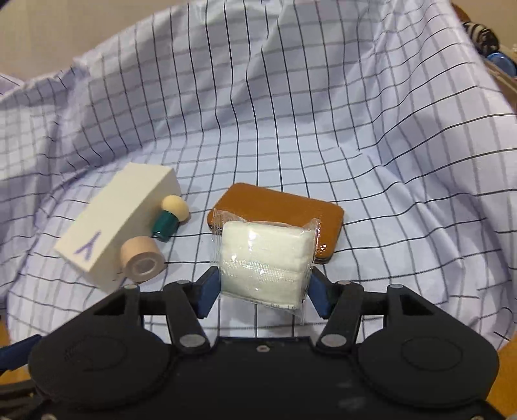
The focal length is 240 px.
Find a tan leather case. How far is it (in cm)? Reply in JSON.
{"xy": [277, 207], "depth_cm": 28.4}
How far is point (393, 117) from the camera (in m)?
0.30
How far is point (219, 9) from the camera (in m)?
0.30
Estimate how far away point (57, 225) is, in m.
0.31
